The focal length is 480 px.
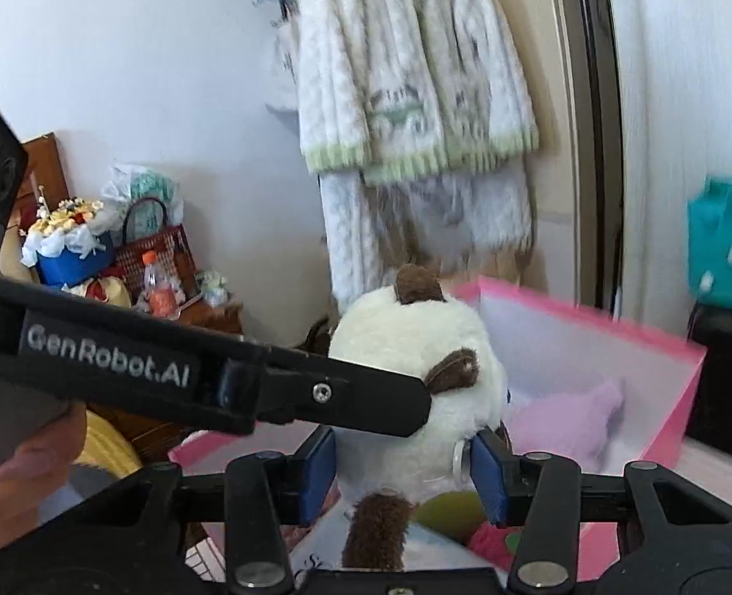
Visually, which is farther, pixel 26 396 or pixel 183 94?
pixel 183 94

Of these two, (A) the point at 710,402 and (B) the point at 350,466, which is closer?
(B) the point at 350,466

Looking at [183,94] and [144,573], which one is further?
[183,94]

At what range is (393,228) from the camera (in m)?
1.57

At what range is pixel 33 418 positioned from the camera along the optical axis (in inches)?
3.73

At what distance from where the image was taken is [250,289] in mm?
1497

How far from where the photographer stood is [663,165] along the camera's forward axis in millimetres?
814

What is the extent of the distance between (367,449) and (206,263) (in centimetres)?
134.4

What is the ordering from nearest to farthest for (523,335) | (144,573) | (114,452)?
(144,573) → (523,335) → (114,452)

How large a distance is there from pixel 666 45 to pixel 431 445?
95.8 cm

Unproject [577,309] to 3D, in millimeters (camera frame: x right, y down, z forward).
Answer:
(150, 7, 318)

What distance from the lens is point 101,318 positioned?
0.08 meters

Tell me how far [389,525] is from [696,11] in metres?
0.99

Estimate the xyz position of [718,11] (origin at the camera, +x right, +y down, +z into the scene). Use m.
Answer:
(0.635, -0.552, 0.590)

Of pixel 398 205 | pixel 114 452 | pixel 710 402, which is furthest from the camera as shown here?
pixel 398 205

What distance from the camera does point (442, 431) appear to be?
14.1cm

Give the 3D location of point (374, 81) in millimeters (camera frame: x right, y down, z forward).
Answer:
(11, -420, 866)

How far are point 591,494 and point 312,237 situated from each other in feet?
4.99

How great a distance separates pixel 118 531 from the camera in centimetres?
6.5

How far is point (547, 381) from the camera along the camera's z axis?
358 mm

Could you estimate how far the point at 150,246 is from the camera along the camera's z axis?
1.16 metres

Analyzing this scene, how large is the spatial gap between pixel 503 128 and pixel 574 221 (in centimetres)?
31.9

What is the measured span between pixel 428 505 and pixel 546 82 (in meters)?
1.07
